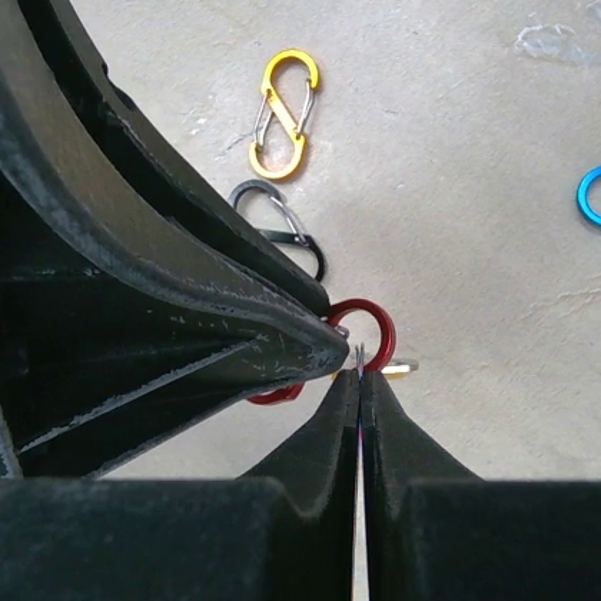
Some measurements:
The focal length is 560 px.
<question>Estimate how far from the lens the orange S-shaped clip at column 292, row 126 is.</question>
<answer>22.3 centimetres</answer>
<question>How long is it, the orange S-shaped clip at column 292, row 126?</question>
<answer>5.1 centimetres</answer>
